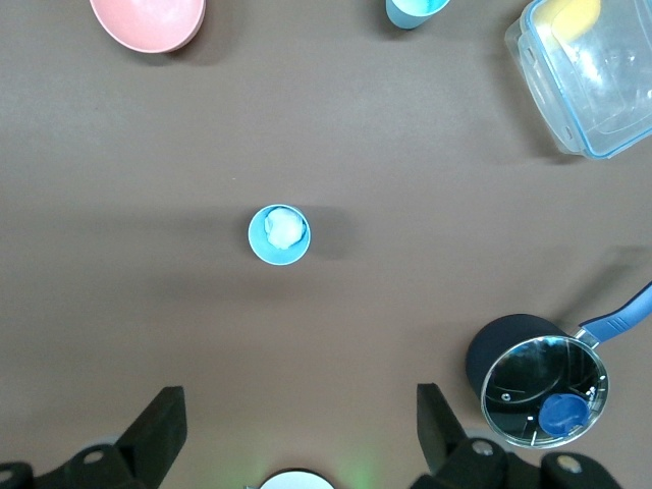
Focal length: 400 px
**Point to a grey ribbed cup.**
I can't find the grey ribbed cup in this picture.

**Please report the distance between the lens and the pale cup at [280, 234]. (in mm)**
Maybe 560 millimetres.

